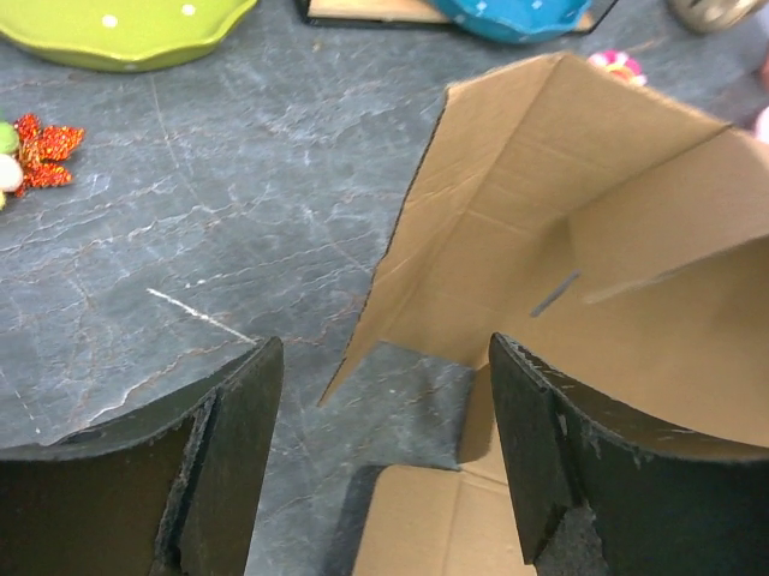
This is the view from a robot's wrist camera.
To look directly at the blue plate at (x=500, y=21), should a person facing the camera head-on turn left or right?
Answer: left
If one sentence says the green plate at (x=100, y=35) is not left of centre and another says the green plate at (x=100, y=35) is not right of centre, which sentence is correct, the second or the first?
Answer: the second
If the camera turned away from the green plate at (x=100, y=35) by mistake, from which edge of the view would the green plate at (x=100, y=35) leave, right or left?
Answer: left
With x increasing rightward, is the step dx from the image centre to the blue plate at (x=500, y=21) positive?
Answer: yes
